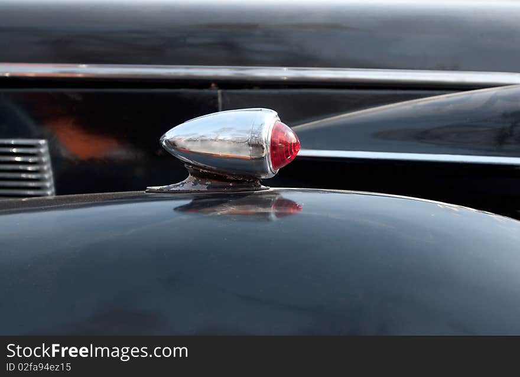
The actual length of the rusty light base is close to 12.0 cm.
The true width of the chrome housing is 5.9 cm.
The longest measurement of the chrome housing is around 10.3 cm.
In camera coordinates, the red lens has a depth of 74.6 cm.
